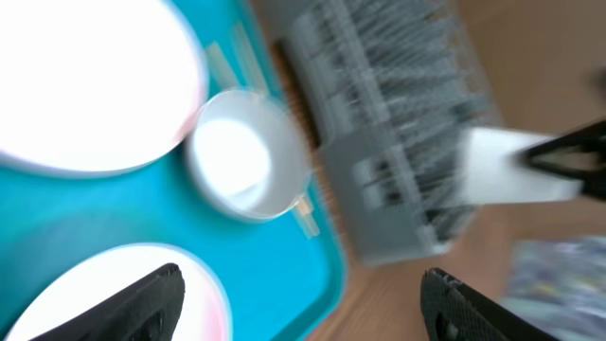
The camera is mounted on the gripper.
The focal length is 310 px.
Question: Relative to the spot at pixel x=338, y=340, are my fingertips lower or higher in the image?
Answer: higher

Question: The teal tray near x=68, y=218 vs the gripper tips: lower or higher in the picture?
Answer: higher

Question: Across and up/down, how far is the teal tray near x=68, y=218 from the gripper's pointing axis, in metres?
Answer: left: 0.162 m and down: 0.050 m

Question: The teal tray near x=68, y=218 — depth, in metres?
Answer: about 0.210 m

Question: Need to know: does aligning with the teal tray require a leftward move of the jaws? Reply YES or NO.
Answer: YES

